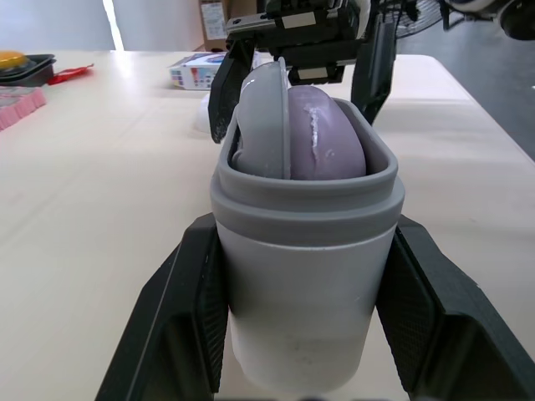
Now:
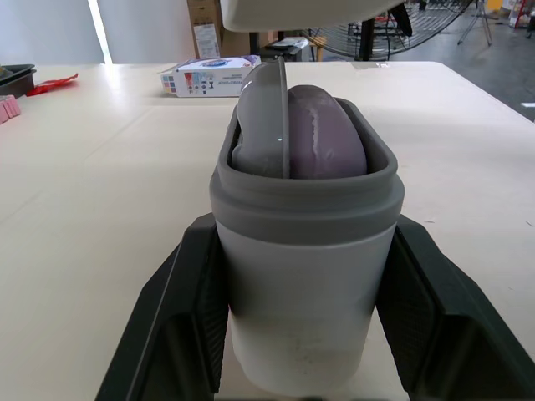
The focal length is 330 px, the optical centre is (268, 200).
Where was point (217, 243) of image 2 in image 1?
on the gripper
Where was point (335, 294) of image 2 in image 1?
on the gripper
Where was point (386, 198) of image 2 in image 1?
on the gripper
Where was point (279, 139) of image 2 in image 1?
moved
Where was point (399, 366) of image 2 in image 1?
on the gripper
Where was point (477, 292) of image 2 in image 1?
on the gripper
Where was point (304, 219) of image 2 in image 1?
moved
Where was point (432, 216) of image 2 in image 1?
hidden
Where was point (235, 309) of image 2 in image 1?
on the gripper
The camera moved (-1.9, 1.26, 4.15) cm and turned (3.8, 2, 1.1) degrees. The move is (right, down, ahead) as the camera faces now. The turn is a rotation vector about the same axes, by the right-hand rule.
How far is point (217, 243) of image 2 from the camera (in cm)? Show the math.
In image 1: it moves with the camera, so can't triangulate
Depth by eye ≈ 7.6 cm
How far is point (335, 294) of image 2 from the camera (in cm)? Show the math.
In image 1: it moves with the camera, so can't triangulate
Depth by eye ≈ 7.1 cm
